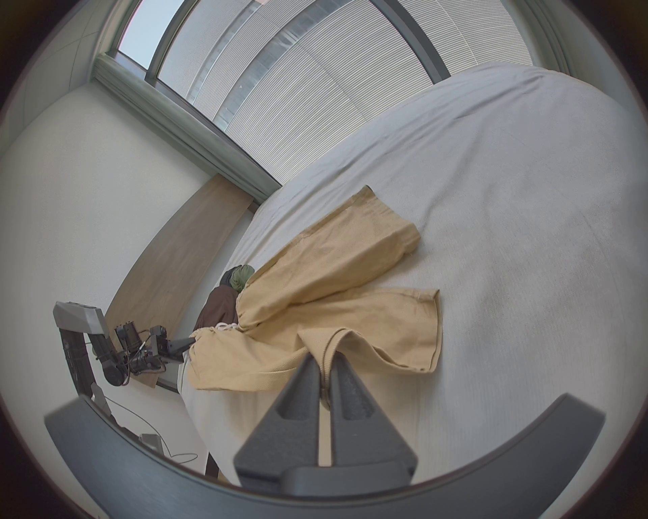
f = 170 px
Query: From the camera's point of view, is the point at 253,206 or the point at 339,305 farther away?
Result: Farther: the point at 253,206
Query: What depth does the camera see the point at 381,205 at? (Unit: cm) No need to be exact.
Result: The camera is 31 centimetres from the point at 381,205.
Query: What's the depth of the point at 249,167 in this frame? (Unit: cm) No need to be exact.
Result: Roughly 120 centimetres from the viewpoint.
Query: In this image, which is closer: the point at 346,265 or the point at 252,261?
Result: The point at 346,265 is nearer.
